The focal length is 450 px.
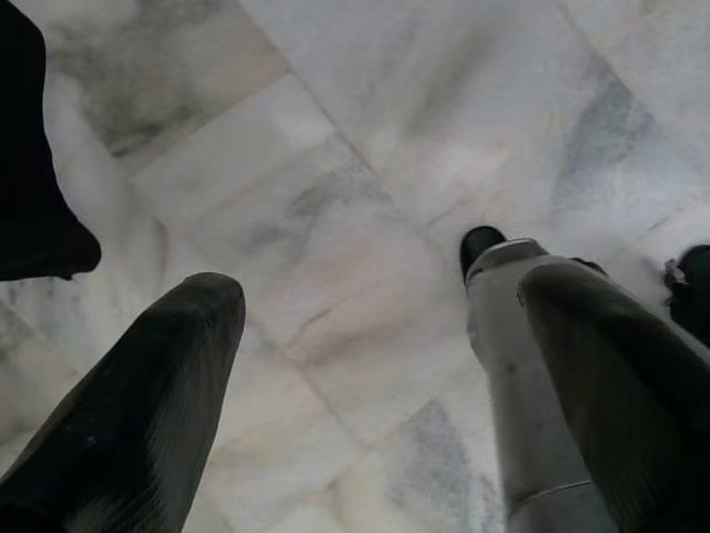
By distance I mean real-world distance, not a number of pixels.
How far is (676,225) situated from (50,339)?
98.9cm

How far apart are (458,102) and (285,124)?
24.8 cm

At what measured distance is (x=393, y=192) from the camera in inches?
25.19

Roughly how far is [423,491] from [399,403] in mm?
143

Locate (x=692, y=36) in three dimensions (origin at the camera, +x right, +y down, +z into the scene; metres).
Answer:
(0.416, -0.287, 0.564)

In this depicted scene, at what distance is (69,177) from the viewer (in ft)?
2.399

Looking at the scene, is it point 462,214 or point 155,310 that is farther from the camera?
point 462,214

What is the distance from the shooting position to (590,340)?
78 mm

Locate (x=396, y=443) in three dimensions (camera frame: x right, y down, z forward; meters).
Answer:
(0.056, 0.270, 0.681)

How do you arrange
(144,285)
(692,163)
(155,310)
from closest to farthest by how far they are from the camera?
(155,310) → (692,163) → (144,285)

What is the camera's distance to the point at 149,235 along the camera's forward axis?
2.342 feet

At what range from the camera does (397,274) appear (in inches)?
25.65

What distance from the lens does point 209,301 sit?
0.282 feet

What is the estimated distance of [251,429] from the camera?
71.8 cm

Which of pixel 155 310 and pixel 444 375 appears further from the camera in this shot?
pixel 444 375

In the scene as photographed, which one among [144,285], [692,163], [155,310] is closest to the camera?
[155,310]

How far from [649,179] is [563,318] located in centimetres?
62.3

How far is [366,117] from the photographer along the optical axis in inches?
25.05

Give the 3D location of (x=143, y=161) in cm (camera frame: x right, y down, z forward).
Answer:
(-33.9, -16.3, 70.3)

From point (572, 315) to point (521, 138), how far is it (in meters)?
0.585

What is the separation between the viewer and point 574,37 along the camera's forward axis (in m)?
0.586

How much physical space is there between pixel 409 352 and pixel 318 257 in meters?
0.194

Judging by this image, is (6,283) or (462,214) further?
(6,283)
